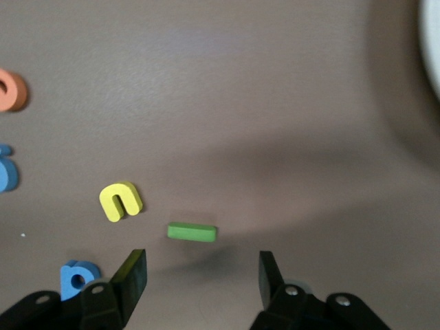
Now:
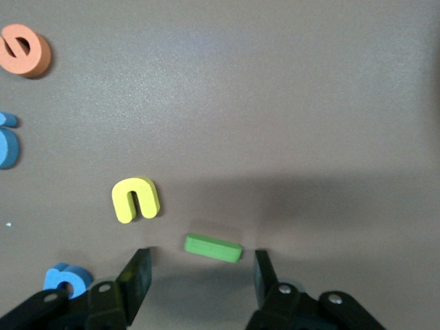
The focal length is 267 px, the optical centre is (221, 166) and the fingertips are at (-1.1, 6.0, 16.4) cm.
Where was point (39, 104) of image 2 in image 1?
[26, 132]
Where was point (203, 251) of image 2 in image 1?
[183, 236]
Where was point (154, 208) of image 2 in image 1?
[136, 206]
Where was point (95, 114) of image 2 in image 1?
[74, 134]
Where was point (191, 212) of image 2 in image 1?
[169, 205]
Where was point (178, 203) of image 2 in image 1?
[156, 198]
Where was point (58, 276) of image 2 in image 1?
[70, 271]
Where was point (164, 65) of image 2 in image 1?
[124, 82]
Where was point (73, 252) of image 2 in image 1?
[79, 250]
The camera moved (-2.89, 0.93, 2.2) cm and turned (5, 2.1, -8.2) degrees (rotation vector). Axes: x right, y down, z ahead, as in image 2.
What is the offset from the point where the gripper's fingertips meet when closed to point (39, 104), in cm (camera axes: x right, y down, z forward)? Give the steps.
Same point in image 1: (26, 132)
Lens distortion: small
Corrected for the turn = (26, 132) rotated by (-5, -2.1, 8.2) degrees = (18, 126)
Shift in y = 126 - 104 = 22 px
Pixels from centre = 126 - 166 = -40 px
Depth = (focal length * move down - pixels from centre * move ahead) / shift = (267 * 0.93 - (-40) * 2.2) / 22 = (248.31 - (-88)) / 22 = 336.31 / 22 = 15.3 cm
Right of the camera: about -10.6 cm
Down from the camera: about -3.6 cm
From the fingertips = (right, down, depth) - fingertips = (-10.6, -3.6, 15.3) - (-1.1, 6.0, 16.4) = (-9.5, -9.6, -1.1) cm
Between the fingers? no
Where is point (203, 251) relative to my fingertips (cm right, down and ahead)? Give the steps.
Same point in image 1: (183, 236)
Lens distortion: small
Corrected for the turn = (183, 236) rotated by (-5, -2.1, 8.2) degrees = (160, 255)
Shift in x = 160 - 203 = -43 px
Pixels from centre = 160 - 221 = -61 px
Depth = (focal length * move right - pixels from centre * move ahead) / shift = (267 * (-2.89) - (-61) * 2.2) / (-43) = (-771.63 - (-134.2)) / (-43) = -637.43 / (-43) = 14.8 cm
Right of the camera = (x - centre x) * depth / focal length = (203 - 221) * 14.8 / 267 = -1.0 cm
Down from the camera = (y - centre y) * depth / focal length = (251 - 166) * 14.8 / 267 = 4.7 cm
From the fingertips = (right, down, depth) - fingertips = (-1.0, 4.7, 14.8) - (-1.1, 6.0, 16.4) = (0.1, -1.3, -1.6) cm
Between the fingers? maybe
